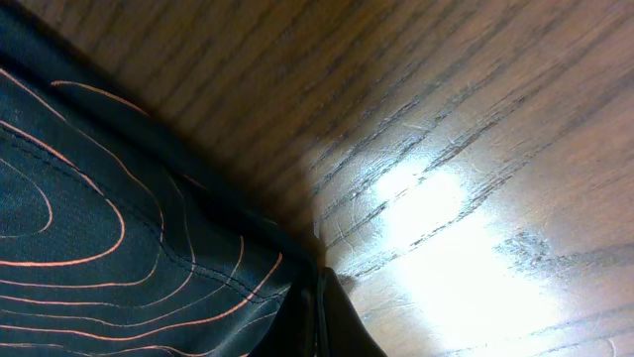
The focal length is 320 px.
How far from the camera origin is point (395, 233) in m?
0.093

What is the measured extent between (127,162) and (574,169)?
4.56 inches

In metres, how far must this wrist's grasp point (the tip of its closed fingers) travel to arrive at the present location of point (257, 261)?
0.020

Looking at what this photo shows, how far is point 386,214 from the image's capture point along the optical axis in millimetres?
89

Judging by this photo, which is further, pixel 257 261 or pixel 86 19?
pixel 257 261

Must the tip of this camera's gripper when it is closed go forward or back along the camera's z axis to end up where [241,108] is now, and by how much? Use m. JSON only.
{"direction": "back", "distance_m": 0.020}

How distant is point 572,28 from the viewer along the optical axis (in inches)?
2.62

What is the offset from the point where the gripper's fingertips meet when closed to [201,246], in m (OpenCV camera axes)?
(-0.033, -0.014, 0.000)

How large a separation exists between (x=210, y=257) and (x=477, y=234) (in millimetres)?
79

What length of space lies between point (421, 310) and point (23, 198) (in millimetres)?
125

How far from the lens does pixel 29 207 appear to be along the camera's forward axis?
0.089 m

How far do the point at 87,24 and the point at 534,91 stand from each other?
9.9 centimetres

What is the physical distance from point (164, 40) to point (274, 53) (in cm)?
2.4

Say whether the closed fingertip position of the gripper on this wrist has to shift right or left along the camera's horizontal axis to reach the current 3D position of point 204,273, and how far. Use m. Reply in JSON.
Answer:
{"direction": "left", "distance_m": 0.034}

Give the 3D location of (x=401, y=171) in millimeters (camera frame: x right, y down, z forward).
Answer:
(23, -2, 83)

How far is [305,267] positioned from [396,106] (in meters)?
0.053

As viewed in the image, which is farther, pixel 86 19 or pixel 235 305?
pixel 235 305

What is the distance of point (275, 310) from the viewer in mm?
107

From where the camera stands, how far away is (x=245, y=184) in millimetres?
85

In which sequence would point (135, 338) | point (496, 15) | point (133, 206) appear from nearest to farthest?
point (496, 15) < point (133, 206) < point (135, 338)

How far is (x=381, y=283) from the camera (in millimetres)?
102

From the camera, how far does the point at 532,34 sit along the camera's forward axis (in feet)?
0.220

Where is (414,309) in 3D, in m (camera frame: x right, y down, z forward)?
(0.034, 0.045, 0.108)

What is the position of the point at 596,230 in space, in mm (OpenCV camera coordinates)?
(82, 15, 92)

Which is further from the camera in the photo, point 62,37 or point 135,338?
point 135,338

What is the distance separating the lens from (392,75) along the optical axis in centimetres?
7.1

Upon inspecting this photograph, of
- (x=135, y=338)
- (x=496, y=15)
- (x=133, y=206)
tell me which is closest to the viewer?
(x=496, y=15)
